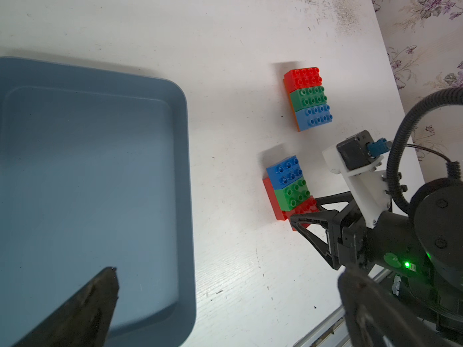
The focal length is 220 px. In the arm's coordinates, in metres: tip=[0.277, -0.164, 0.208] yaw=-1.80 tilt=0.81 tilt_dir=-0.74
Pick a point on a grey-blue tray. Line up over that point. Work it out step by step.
Grey-blue tray: pixel (75, 187)
Spot straight below the gripper: (154, 228)
Offset right in the picture: about -0.084 m
Offset up in the picture: about 0.043 m
Picture right, in the arm's axes = (cos(yaw), sin(yaw)) = (cos(-1.80), sin(-1.80)) = (-0.227, -0.974)
Picture up, in the arm's axes = (-sin(yaw), cos(yaw)) = (0.974, -0.227)
Move = offset right * picture right + offset up * picture up = -0.084 * (-0.227, -0.974) + 0.043 * (0.974, -0.227) = (0.061, 0.072) m
Target = tip + move = (0.277, -0.164) + (0.061, 0.072) = (0.338, -0.092) m
Length of the move = sqrt(0.061^2 + 0.072^2) = 0.094 m
Lined up already (within 0.02 m)? 0.094 >= 0.02, so no
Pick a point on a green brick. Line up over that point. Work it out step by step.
Green brick: pixel (293, 194)
Spot straight below the gripper: (154, 228)
Offset right in the picture: about 0.185 m
Offset up in the picture: about 0.037 m
Picture right, in the arm's axes = (cos(yaw), sin(yaw)) = (cos(-1.80), sin(-1.80)) = (-0.227, -0.974)
Picture up, in the arm's axes = (-sin(yaw), cos(yaw)) = (0.974, -0.227)
Move = offset right * picture right + offset up * picture up = 0.185 * (-0.227, -0.974) + 0.037 * (0.974, -0.227) = (-0.006, -0.189) m
Target = tip + move = (0.277, -0.164) + (-0.006, -0.189) = (0.271, -0.353) m
Length of the move = sqrt((-0.006)^2 + (-0.189)^2) = 0.189 m
Lined up already (within 0.02 m)? 0.189 >= 0.02, so no
